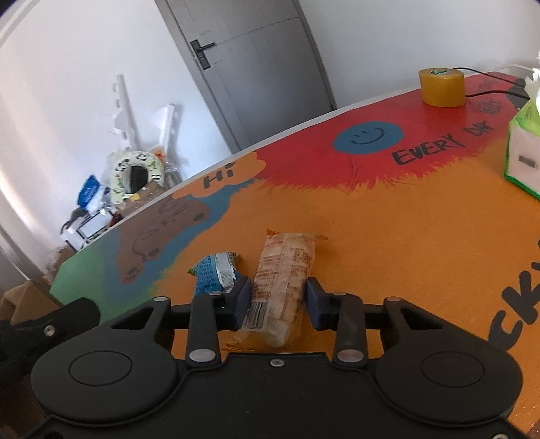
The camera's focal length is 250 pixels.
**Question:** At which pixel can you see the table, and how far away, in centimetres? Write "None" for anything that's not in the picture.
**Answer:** x=405, y=236, 17.4 centimeters

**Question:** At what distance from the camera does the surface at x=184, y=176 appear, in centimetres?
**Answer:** 181.6

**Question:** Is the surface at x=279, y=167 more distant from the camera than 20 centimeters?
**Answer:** Yes

